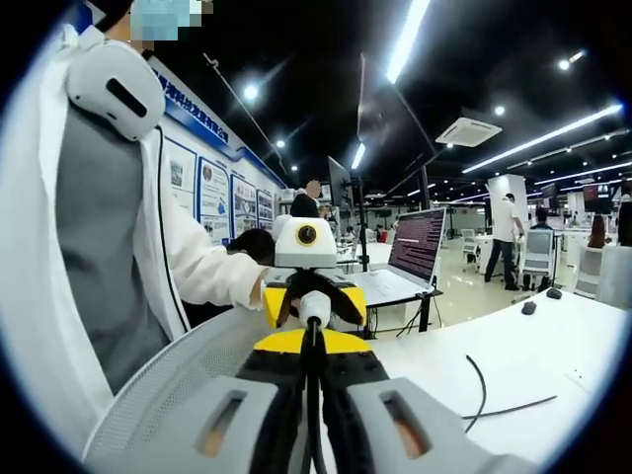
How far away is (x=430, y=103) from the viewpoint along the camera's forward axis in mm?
2080

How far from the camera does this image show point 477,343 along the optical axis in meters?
0.402

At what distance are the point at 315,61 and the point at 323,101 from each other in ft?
2.466

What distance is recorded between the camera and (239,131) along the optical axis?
2.787 metres

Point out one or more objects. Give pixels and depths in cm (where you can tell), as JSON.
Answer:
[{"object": "cable", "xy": [313, 396]}, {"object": "gland", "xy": [314, 309], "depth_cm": 12.7}]

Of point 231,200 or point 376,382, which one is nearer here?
point 376,382

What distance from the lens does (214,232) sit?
2.102 m

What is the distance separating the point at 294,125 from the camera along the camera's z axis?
294.8 cm

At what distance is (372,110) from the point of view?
60.7 cm

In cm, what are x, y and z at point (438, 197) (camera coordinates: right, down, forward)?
(335.7, -113.5, 492.3)

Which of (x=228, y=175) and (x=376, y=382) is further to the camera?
(x=228, y=175)

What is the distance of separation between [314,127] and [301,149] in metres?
0.837

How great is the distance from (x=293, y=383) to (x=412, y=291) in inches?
22.57

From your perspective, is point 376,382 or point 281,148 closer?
point 376,382

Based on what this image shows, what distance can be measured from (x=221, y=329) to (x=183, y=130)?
2111 mm

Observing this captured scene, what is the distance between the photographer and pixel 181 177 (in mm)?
1562

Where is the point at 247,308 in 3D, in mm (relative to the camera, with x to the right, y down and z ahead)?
(-117, 119, 325)

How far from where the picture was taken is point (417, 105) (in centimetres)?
219.1
